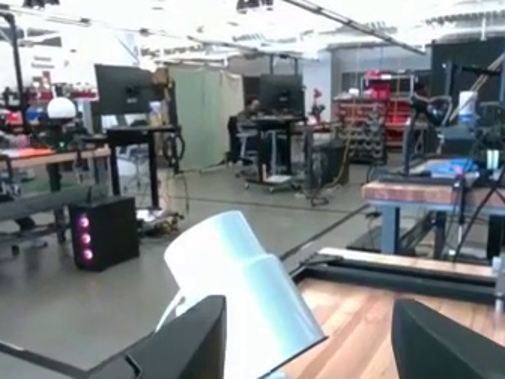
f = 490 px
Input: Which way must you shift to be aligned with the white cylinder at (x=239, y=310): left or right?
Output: left
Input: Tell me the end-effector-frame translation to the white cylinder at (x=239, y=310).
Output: left by 0.041 m / down by 0.151 m / forward by 0.286 m
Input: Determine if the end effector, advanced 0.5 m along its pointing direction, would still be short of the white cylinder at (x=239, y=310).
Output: no
